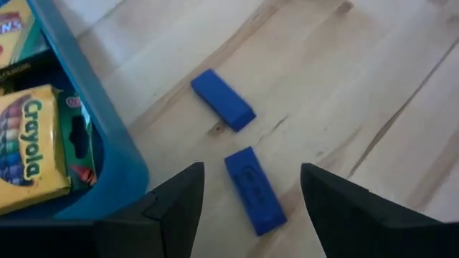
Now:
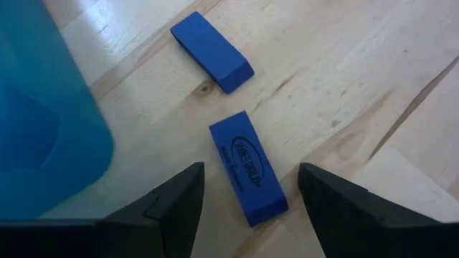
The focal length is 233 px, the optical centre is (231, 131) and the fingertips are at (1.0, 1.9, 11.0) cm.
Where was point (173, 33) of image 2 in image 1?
[193, 85]
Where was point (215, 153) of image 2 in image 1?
[229, 180]
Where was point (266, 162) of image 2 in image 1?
[268, 185]
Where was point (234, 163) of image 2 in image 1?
[244, 186]
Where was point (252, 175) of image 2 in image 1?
[258, 195]
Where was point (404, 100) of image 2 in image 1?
[370, 134]
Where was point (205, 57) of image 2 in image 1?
[218, 105]
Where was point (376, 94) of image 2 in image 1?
[349, 131]
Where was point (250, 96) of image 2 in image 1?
[254, 133]
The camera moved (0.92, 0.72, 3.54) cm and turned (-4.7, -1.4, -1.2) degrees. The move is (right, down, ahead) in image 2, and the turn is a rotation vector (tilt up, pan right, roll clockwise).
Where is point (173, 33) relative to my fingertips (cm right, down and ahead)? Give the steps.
In image 1: (193, 85)
Lens distortion: small
With the camera's turn undone = (193, 85) rotated by (4.7, 1.4, 1.2) degrees = (199, 64)
Disparity in y = 64 - 33 = 31 px
Pixels from centre = 64 - 131 = -67 px
Depth = (focal length * move down - pixels from centre * move ahead) / disparity = (233 * 0.72 - (-67) * 3.54) / 31 = (167.76 - (-237.18)) / 31 = 404.94 / 31 = 13.1 cm
Right of the camera = (x - centre x) * depth / focal length = (173 - 231) * 13.1 / 233 = -3.3 cm
Down from the camera = (y - centre y) * depth / focal length = (33 - 131) * 13.1 / 233 = -5.5 cm
Offset = (right, down, depth) - fingertips = (-3.3, -5.5, 13.1) - (1.0, 1.9, 11.0) = (-4.3, -7.4, 2.1) cm
Would the fingertips close on that exact spot? no
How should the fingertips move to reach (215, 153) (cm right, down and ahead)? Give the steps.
In image 1: (229, 180)
Lens distortion: small
With the camera's turn undone = (229, 180) rotated by (4.7, 1.4, 1.2) degrees = (234, 160)
Disparity in x = 234 - 215 = 19 px
Pixels from centre = 234 - 231 = 3 px
Depth = (focal length * move right - pixels from centre * move ahead) / disparity = (233 * 0.92 - 3 * 3.54) / 19 = (214.36 - 10.62) / 19 = 203.74 / 19 = 10.7 cm
Right of the camera = (x - centre x) * depth / focal length = (215 - 231) * 10.7 / 233 = -0.7 cm
Down from the camera = (y - centre y) * depth / focal length = (153 - 131) * 10.7 / 233 = 1.0 cm
Offset = (right, down, depth) - fingertips = (-0.7, 1.0, 10.7) - (1.0, 1.9, 11.0) = (-1.7, -0.9, -0.3) cm
Would the fingertips close on that exact spot? yes
